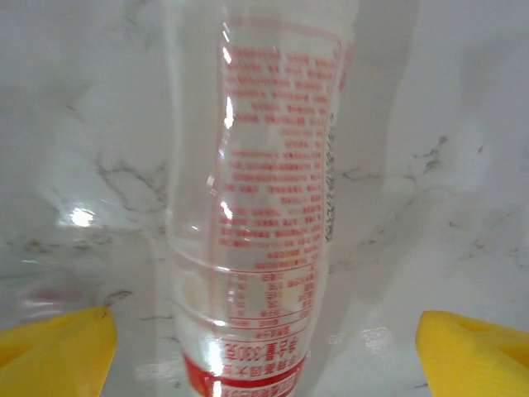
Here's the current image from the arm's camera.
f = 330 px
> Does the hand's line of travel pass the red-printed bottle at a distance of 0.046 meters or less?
No.
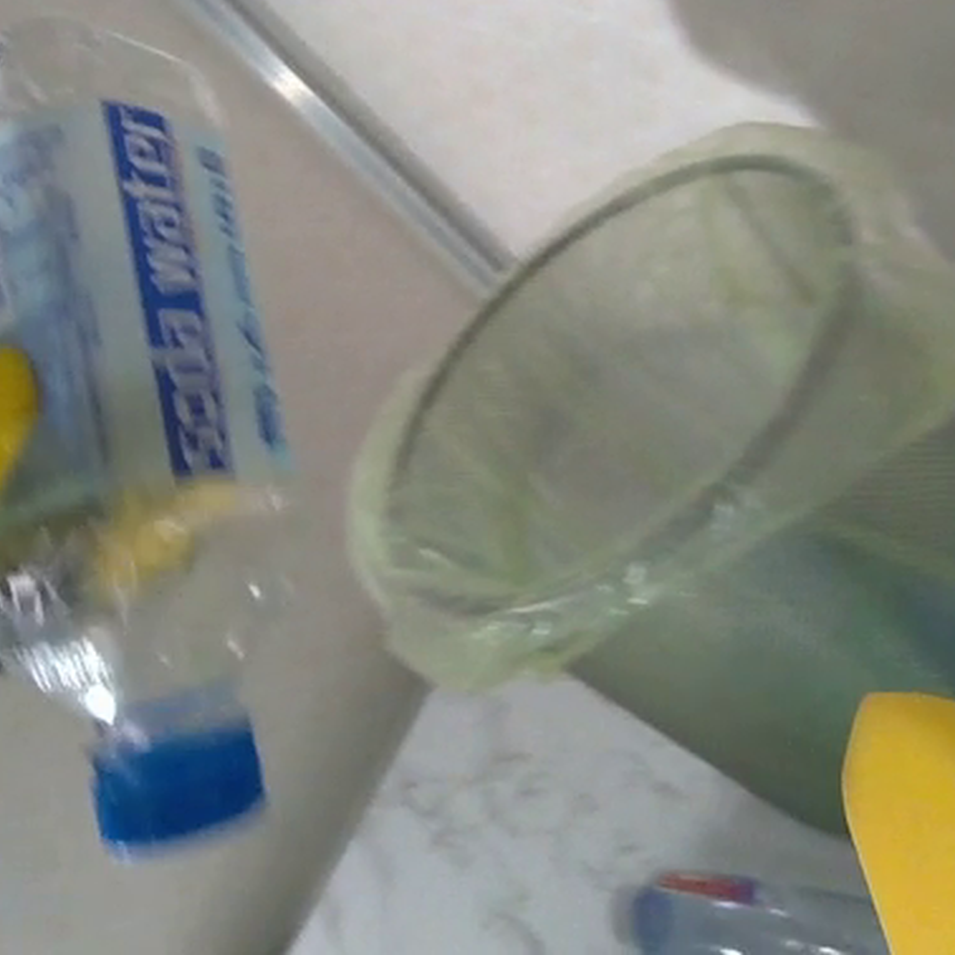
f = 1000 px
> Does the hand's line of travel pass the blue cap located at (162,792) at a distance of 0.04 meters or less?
No.
